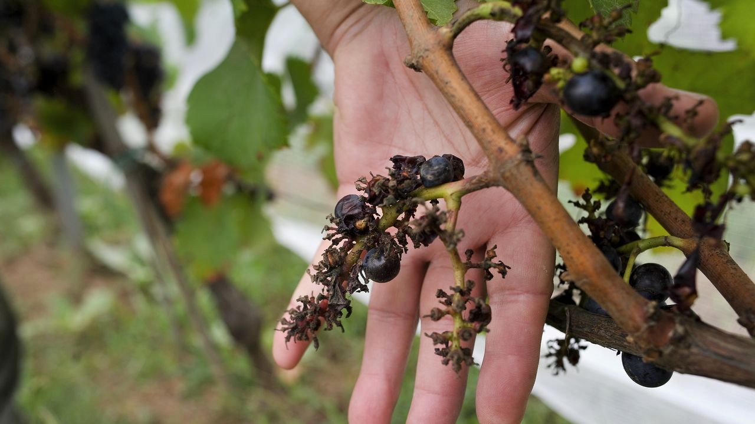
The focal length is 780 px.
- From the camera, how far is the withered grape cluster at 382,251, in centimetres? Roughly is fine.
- Around 25 cm.
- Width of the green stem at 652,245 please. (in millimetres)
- Around 3 mm.
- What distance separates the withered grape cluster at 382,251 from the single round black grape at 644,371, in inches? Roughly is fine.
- Around 4 in.
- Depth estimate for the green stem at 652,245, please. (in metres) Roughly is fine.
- Around 0.25 m.
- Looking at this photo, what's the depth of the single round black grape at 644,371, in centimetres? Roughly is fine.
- Around 25 cm.
